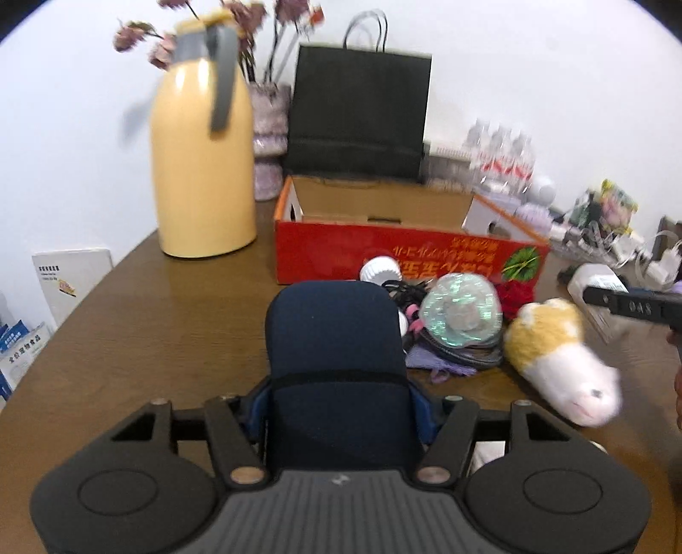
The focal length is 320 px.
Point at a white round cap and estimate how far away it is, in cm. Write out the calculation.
Location: (379, 269)
Opposite edges: (358, 276), (398, 265)
Apparent span = √((398 − 358)² + (276 − 265)²) = 41 px
Physical span ≈ 4.1 cm
Depth = focal length × physical span / apparent span = 320 × 4.1 / 41 = 32.0 cm
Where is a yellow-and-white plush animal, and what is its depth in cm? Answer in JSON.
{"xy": [558, 358], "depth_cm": 19.9}
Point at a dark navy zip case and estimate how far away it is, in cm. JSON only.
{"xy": [335, 366], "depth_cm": 12.5}
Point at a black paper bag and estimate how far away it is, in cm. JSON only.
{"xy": [362, 115], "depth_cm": 51.0}
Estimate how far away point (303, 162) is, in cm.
55.8
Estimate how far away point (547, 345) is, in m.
0.207
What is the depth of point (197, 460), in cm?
15.8
